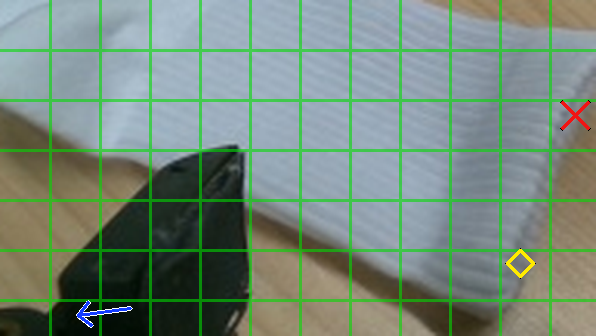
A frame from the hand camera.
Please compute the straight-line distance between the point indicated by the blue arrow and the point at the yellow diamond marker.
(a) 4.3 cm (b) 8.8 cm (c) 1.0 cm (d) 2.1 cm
b
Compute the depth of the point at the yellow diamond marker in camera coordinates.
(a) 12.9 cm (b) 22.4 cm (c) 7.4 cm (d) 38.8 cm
a
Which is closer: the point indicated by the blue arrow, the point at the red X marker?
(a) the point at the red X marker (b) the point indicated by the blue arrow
b
